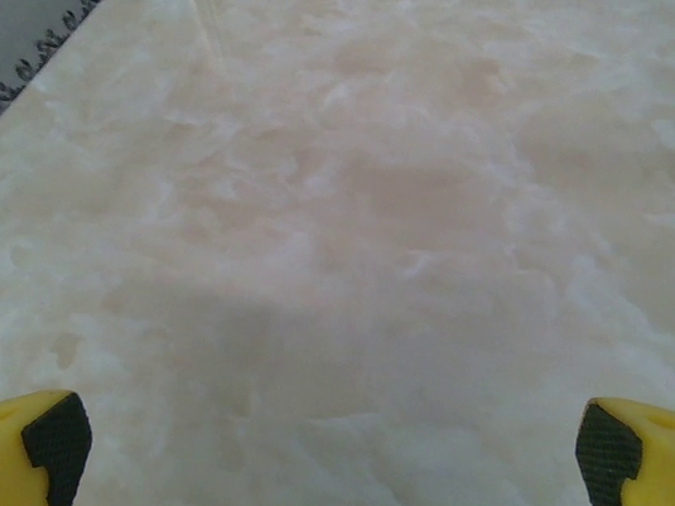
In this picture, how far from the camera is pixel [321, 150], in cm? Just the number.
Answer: 22.9
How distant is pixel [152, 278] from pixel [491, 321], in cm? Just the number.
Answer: 13.2
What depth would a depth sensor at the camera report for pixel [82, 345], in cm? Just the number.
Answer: 18.4
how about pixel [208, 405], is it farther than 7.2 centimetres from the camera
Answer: Yes
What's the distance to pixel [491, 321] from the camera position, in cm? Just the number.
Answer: 18.0
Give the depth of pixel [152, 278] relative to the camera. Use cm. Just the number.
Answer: 19.8
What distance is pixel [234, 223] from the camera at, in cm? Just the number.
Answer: 21.0
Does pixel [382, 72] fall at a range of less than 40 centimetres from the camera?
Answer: Yes
